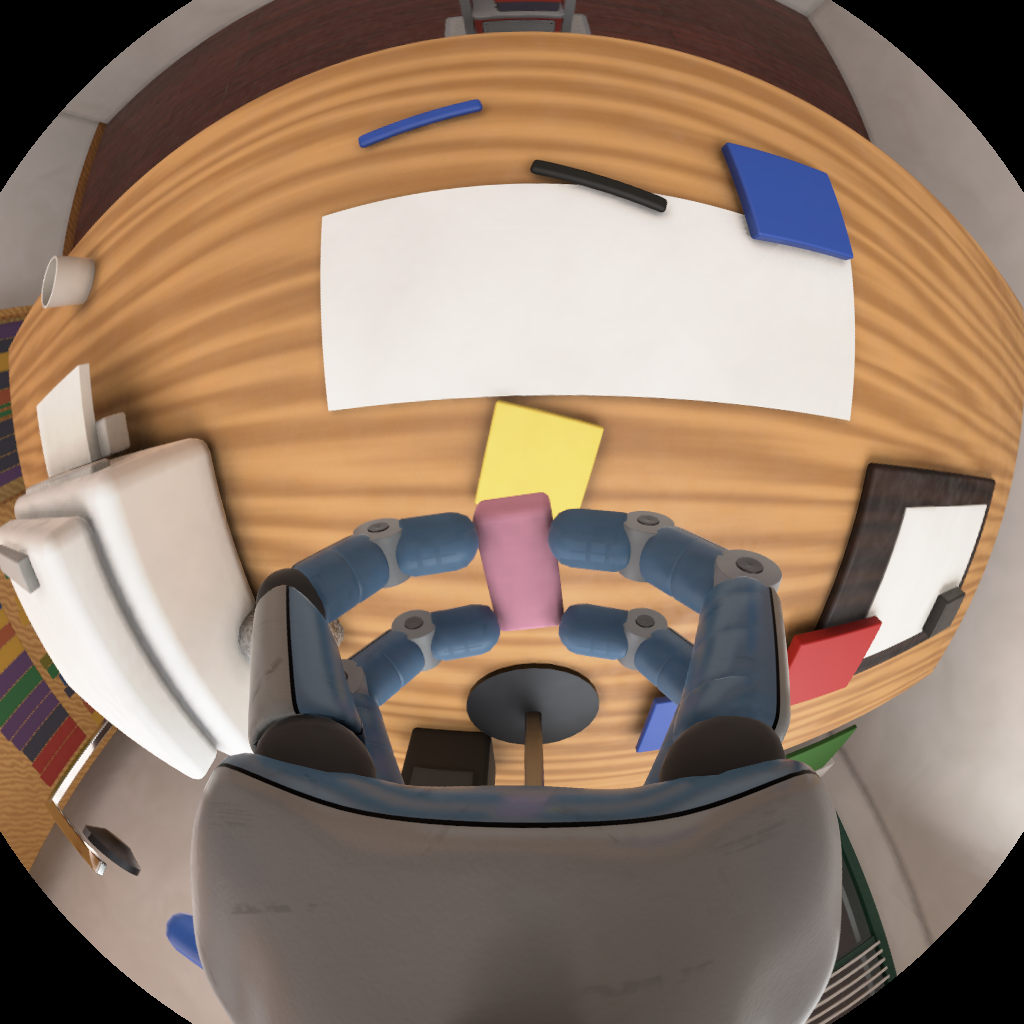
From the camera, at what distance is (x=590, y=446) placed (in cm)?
32.0

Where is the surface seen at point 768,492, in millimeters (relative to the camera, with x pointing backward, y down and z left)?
(-345, -22, -294)

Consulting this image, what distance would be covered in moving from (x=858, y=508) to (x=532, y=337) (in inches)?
19.23

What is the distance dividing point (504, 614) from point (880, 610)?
2.348 ft

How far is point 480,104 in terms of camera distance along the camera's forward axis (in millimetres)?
192

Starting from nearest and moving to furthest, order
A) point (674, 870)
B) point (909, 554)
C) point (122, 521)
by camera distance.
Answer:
point (674, 870) → point (122, 521) → point (909, 554)

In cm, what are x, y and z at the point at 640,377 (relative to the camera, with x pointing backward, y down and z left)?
(-30.4, -12.3, -11.8)

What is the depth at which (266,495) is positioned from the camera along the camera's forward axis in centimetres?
36.2

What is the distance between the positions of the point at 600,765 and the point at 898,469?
2.298 ft

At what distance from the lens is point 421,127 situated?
0.684ft

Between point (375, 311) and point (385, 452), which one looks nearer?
point (375, 311)

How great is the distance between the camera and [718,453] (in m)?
0.332

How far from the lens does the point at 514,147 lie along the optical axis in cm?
22.1

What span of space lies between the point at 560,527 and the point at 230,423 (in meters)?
0.425

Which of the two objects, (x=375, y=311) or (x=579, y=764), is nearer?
(x=375, y=311)

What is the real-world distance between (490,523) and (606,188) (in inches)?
12.85

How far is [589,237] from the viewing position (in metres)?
0.255

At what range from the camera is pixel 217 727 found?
29.1 cm

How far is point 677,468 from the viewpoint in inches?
13.39

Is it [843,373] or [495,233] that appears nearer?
[495,233]

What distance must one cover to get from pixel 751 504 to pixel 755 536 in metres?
0.045

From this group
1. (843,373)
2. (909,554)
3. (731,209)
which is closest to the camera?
(731,209)

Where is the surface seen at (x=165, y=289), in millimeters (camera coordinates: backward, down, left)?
(-255, -294, 458)
